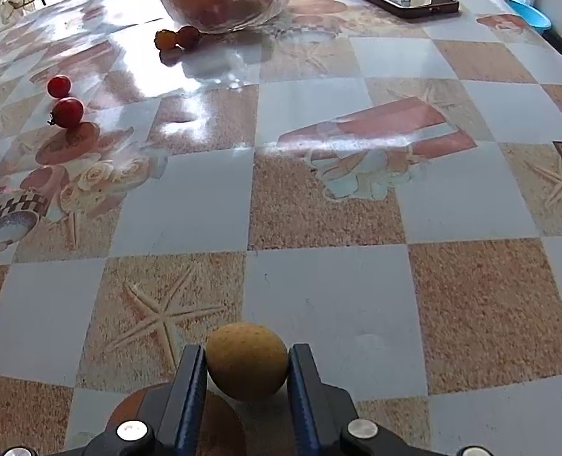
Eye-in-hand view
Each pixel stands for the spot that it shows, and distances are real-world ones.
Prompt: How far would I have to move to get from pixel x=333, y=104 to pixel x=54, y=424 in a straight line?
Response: 0.213 m

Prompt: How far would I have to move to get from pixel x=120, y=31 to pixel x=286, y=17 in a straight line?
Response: 0.182 m

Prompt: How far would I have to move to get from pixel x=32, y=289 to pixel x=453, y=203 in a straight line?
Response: 0.205 m

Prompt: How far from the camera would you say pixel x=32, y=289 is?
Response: 0.160 m

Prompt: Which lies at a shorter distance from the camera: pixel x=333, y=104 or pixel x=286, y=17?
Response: pixel x=333, y=104

